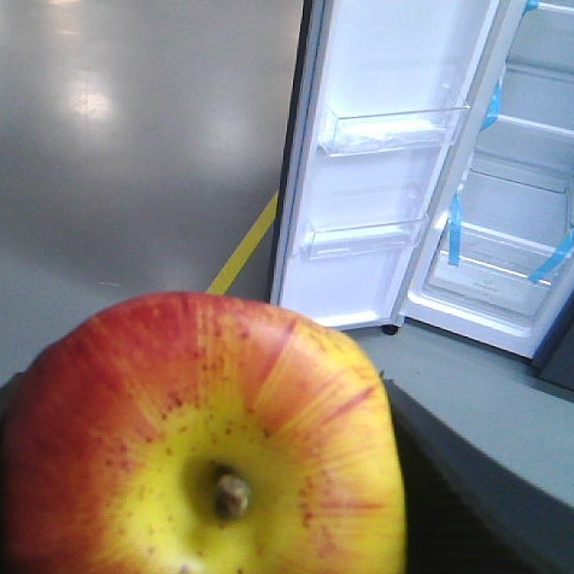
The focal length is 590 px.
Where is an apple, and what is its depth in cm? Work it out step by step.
Position in the image: (199, 434)
Endpoints: (3, 435), (393, 435)
Size in pixels = 393 − 3 = 390 px
Real size ≈ 6.0 cm
Depth = focal length × real size / size in pixels = 590 × 6.0 / 390 = 9.1 cm
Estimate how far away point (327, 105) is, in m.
1.131
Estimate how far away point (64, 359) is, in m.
0.093
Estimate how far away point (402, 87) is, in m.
1.157
